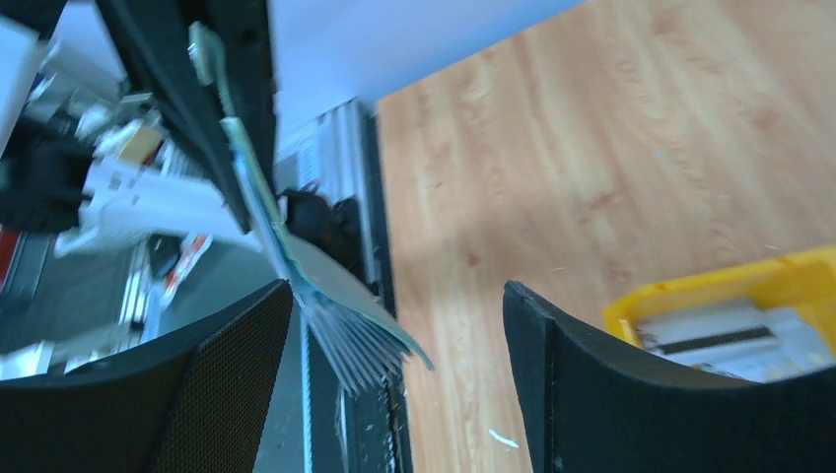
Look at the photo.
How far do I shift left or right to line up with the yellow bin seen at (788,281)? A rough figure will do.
right by 32 centimeters
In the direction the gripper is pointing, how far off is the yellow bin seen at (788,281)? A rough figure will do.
12 centimeters
